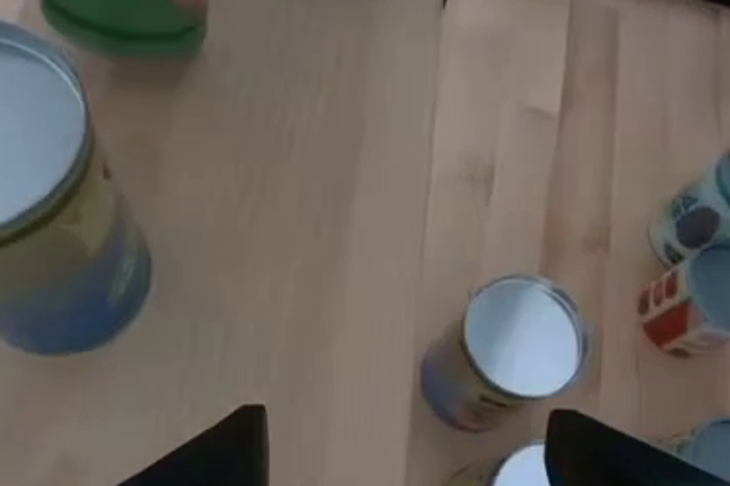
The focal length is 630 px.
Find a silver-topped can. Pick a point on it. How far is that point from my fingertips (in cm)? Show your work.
Where the fingertips would meet: pixel (422, 443), depth: about 11.0 cm
Silver-topped can: pixel (707, 305), depth: about 39.3 cm
Ahead = object depth - fingertip depth = 39.3 - 11.0 = 28.3 cm
Right of the fingertips: about 20.5 cm
Down from the fingertips: about -3.7 cm
Distance = sqrt(ahead^2 + right^2 + down^2) = sqrt(28.3^2 + 20.5^2 + (-3.7)^2) = 35.1 cm
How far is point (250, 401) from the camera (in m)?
0.243
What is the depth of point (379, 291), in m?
0.265
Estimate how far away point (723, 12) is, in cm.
55.4
